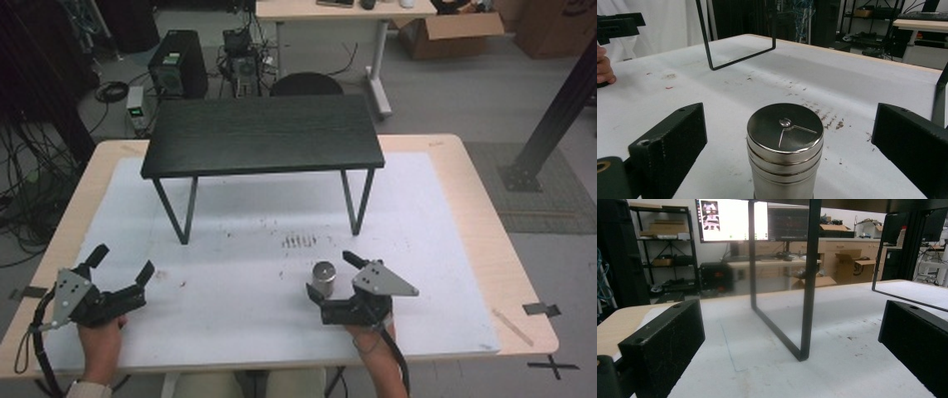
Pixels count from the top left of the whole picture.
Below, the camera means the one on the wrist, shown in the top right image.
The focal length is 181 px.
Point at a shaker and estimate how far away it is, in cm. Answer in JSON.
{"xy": [785, 153], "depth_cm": 8.0}
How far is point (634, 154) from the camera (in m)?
0.054
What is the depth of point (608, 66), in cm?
31.1
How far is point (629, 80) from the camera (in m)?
0.331
